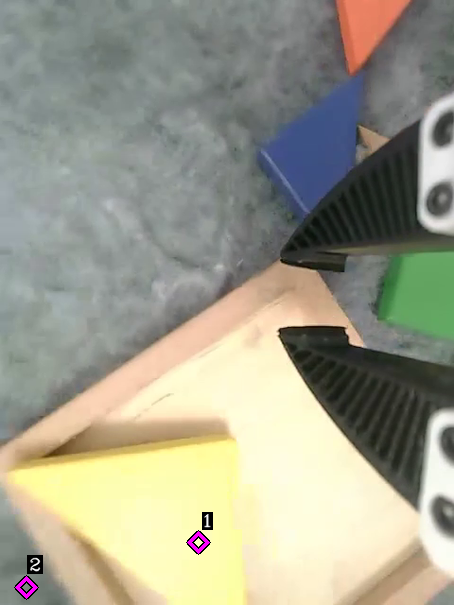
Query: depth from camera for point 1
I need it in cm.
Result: about 13.5 cm
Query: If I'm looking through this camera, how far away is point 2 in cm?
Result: about 13.5 cm
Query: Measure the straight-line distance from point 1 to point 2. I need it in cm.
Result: about 5.7 cm
